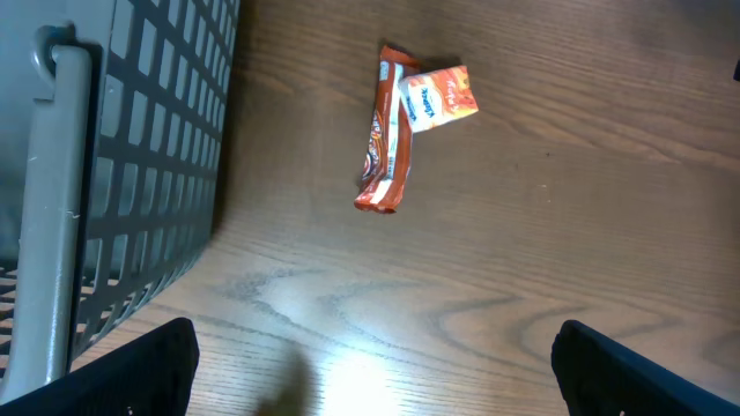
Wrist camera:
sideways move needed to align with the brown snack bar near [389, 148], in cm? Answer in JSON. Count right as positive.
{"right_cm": 1.6}
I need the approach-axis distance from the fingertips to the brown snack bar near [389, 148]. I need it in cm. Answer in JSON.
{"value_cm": 29.3}
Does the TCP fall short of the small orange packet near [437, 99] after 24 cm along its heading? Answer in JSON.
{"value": true}
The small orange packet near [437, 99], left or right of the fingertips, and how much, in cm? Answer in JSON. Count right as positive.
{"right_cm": 6.3}
